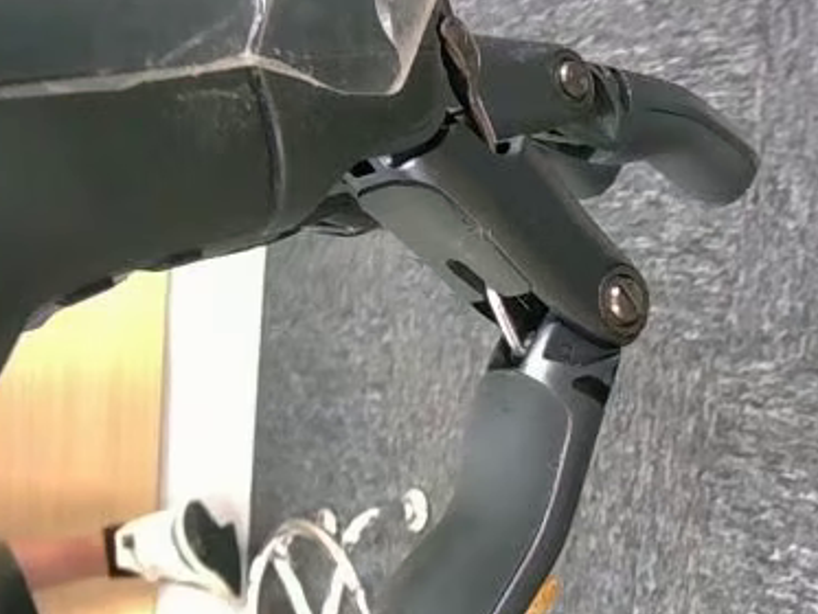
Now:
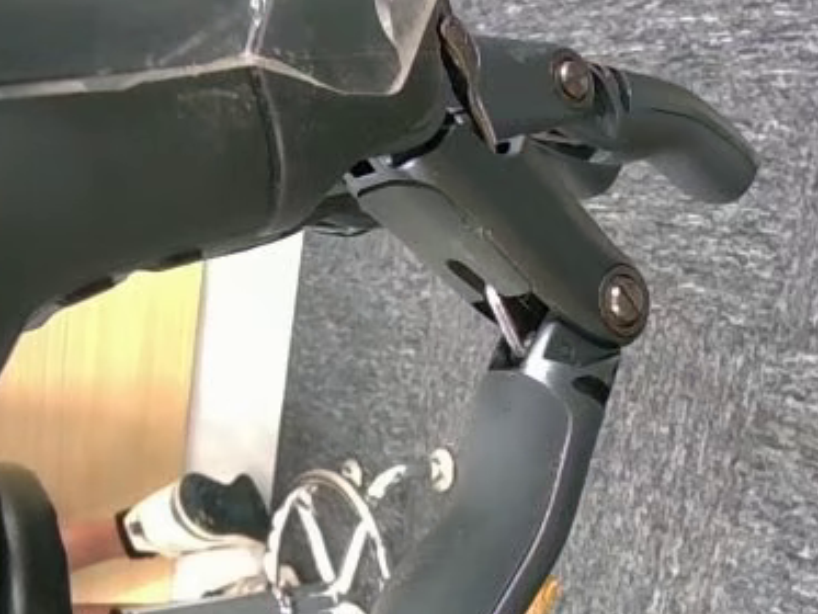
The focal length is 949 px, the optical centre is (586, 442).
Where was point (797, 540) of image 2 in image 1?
[767, 544]
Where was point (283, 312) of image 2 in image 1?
[249, 368]
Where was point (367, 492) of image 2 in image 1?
[342, 538]
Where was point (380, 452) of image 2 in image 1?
[353, 499]
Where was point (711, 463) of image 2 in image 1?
[678, 477]
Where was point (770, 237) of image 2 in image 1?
[716, 253]
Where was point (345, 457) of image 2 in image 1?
[318, 506]
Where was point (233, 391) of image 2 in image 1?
[203, 451]
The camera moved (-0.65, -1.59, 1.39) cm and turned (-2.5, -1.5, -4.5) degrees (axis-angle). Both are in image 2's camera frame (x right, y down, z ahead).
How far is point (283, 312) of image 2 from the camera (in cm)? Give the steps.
In image 1: (249, 368)
Lens distortion: small
Without the rotation = (249, 368) rotated by (2.5, 1.5, 4.5) degrees = (284, 302)
Parallax in y = 302 - 312 = -10 px
Pixels from centre = 302 - 442 = -140 px
Depth = (focal length × move down - pixels from centre × move ahead) / parallax = (949 × (-1.59) - (-140) × 1.39) / (-10) = (-1508.91 - (-194.6)) / (-10) = -1314.31 / (-10) = 131.4 cm
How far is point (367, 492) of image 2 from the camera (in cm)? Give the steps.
In image 1: (342, 538)
Lens distortion: small
Without the rotation = (342, 538) rotated by (2.5, 1.5, 4.5) degrees = (364, 478)
Parallax in y = 478 - 492 = -14 px
Pixels from centre = 478 - 442 = 36 px
Depth = (focal length × move down - pixels from centre × move ahead) / parallax = (949 × (-1.59) - 36 × 1.39) / (-14) = (-1508.91 - 50.04) / (-14) = -1558.95 / (-14) = 111.4 cm
